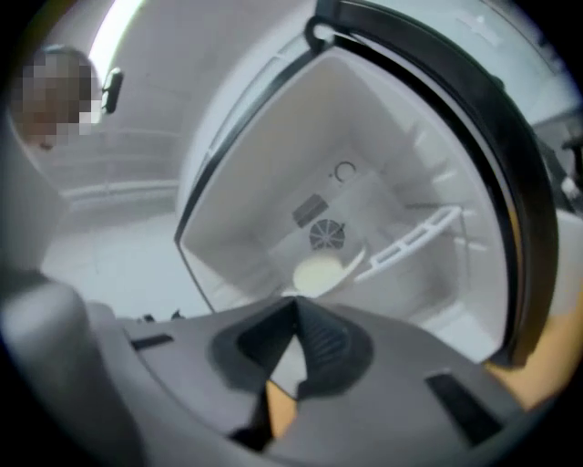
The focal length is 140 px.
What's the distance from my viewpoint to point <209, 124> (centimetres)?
103.6 centimetres.
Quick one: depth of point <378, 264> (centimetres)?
12.3 centimetres.
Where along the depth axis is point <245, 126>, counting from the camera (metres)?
0.120 metres.
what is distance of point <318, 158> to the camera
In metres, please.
0.252 metres.
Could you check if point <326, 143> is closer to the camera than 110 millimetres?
No.
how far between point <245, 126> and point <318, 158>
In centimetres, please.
16.9 centimetres.
